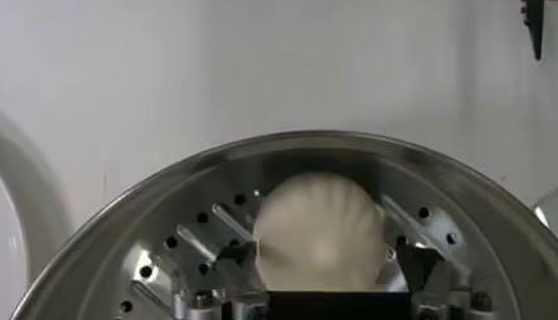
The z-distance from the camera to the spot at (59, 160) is 16 in.
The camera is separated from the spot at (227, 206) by 10 in.
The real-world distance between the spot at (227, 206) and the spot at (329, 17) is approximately 10 in.
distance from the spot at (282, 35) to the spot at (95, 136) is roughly 8 in
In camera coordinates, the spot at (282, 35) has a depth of 16 in.
